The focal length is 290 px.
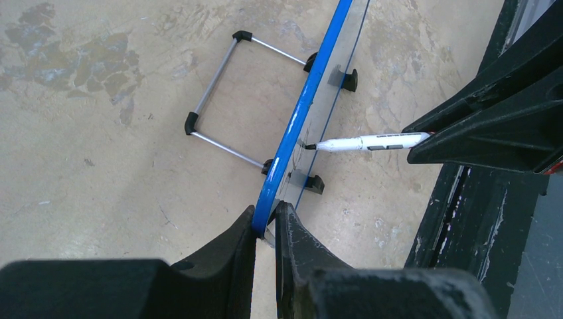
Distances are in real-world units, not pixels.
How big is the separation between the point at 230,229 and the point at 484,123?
0.151m

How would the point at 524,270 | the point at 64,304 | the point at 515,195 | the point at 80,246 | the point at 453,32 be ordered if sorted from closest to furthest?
the point at 64,304
the point at 80,246
the point at 524,270
the point at 515,195
the point at 453,32

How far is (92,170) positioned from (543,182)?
59.3 centimetres

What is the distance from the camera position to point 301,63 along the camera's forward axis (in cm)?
37.8

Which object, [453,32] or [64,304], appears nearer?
[64,304]

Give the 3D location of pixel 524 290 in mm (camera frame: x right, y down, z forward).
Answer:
(311, 167, 368)

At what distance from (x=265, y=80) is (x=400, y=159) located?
20.4 centimetres

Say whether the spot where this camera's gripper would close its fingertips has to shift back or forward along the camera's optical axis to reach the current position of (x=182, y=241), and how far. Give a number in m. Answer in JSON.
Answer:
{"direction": "forward", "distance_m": 0.149}

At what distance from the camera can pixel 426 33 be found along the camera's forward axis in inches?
17.45

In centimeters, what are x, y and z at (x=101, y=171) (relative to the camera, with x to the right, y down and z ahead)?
(-19.3, 0.9, 29.5)

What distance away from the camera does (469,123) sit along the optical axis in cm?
16.5

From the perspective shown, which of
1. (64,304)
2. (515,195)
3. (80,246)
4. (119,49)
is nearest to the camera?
(64,304)

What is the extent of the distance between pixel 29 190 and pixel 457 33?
23.95 inches

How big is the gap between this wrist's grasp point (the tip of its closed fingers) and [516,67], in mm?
157

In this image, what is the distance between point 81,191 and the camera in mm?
287

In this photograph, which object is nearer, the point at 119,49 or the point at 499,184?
the point at 119,49

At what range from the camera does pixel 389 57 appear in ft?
1.363

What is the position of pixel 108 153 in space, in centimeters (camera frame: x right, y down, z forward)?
(-18.9, -0.9, 30.0)

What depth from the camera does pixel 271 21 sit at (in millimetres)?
384

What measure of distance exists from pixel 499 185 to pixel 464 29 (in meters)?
0.260

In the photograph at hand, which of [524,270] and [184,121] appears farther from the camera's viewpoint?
[524,270]

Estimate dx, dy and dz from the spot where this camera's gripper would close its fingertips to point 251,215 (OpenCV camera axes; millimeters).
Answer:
(-7, -1, -26)

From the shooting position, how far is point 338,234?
1.106 feet

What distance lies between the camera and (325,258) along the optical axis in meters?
0.080

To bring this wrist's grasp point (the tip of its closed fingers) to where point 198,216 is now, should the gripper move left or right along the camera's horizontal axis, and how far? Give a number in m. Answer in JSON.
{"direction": "left", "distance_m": 0.086}

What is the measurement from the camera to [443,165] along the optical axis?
1.295 feet

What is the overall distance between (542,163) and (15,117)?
455 millimetres
